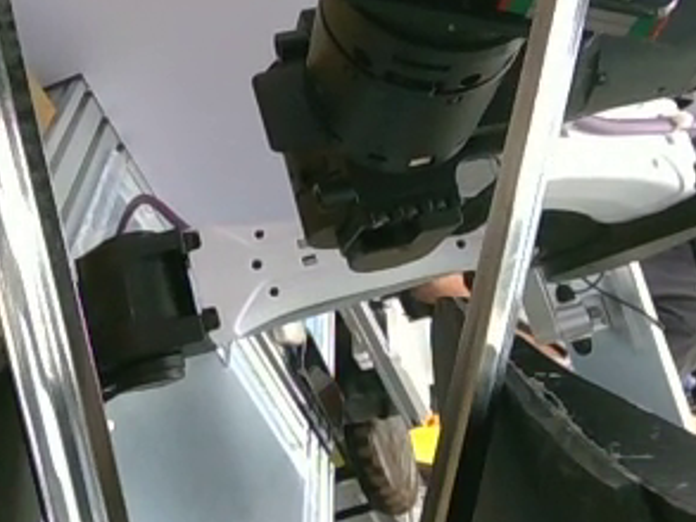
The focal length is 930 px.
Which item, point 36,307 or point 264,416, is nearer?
point 36,307

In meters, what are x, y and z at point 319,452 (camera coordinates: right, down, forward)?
(-0.037, 0.231, 1.146)

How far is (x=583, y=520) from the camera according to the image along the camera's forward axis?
89 mm

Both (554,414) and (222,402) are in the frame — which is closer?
(554,414)

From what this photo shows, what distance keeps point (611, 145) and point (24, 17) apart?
1.771ft

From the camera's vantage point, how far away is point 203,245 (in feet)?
1.761

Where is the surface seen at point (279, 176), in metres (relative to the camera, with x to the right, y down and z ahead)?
(-0.069, -0.083, 0.906)

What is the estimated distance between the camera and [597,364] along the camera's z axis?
1.132 m

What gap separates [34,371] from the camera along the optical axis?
3.78 inches

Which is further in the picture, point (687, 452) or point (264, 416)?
point (264, 416)

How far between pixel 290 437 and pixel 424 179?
794mm

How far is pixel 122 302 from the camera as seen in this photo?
0.517m

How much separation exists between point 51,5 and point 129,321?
379 mm

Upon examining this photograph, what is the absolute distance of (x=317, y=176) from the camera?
297mm

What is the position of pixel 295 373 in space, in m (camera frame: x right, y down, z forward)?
(-0.066, 0.136, 1.141)

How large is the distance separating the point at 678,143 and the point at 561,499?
397 millimetres

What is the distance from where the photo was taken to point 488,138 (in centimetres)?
29.7

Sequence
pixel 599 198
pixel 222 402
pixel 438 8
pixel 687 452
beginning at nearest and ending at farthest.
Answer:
pixel 687 452 → pixel 438 8 → pixel 599 198 → pixel 222 402

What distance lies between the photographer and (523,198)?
0.107 m

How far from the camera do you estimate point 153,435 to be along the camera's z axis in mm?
753

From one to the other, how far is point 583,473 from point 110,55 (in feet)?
2.545

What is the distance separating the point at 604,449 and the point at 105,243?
18.65 inches

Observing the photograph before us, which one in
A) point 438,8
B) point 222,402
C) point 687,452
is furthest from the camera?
point 222,402
